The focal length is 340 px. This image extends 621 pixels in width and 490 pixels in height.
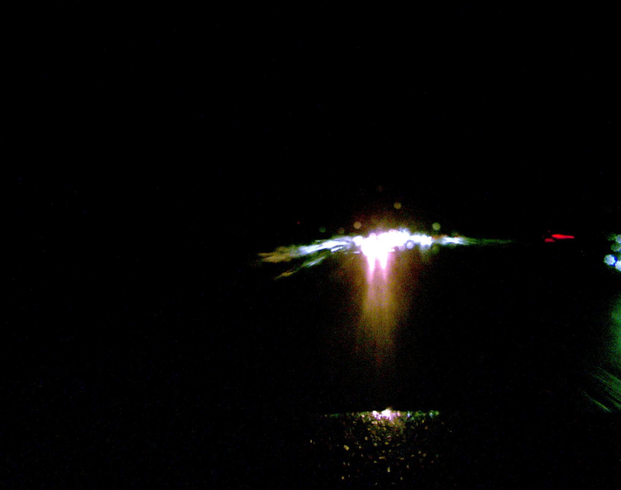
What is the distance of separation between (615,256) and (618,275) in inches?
28.4

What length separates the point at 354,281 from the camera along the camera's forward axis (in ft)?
40.6

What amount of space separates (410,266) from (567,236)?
7.33 meters

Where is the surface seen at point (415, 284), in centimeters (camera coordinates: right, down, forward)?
(349, 132, 1088)

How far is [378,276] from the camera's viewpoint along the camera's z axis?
13.8m

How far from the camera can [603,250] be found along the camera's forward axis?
31.7 feet

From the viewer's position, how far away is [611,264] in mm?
9332

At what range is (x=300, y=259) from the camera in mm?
24522

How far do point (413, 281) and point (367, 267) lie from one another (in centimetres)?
649

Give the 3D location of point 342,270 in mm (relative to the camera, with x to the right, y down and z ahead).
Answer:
(1569, 1245, 16649)

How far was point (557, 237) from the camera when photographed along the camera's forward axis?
1148 cm

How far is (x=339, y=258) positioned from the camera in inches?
1039

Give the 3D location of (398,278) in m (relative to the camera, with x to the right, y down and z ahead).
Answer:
(3.35, 1.29, 12.67)

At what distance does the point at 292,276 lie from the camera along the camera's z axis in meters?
15.1

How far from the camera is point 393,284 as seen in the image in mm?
10955

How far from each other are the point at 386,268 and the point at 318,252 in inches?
657

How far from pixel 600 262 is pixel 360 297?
318 inches
